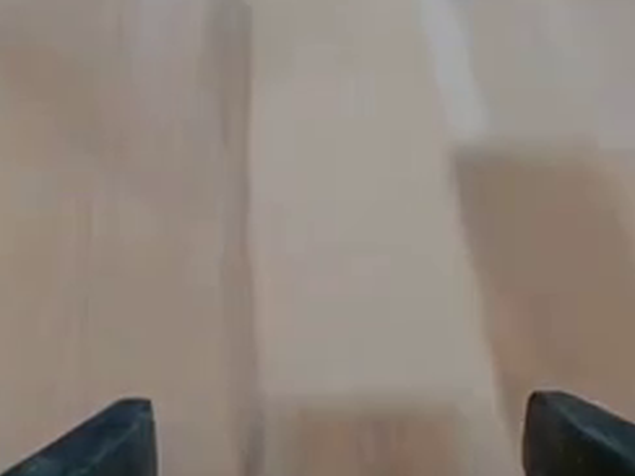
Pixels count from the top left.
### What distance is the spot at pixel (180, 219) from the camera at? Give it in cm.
15.5

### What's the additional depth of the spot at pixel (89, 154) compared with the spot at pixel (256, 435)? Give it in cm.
2.6

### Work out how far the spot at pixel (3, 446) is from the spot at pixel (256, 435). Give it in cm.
3.9

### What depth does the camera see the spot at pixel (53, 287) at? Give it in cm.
14.1

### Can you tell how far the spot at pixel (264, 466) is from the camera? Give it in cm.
13.1

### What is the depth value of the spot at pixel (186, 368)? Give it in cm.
13.7

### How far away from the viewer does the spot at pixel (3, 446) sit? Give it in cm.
12.3

